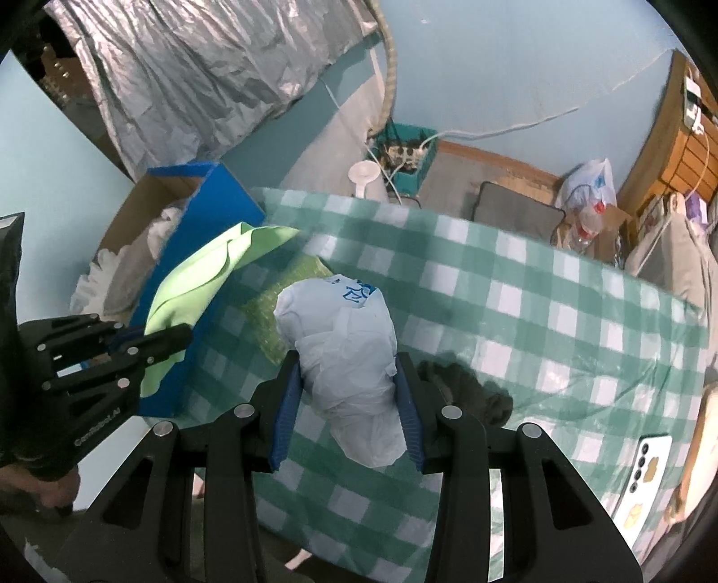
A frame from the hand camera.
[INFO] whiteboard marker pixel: Not in view
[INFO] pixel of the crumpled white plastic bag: (x=341, y=341)
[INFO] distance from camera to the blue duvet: Not visible
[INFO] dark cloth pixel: (x=466, y=389)
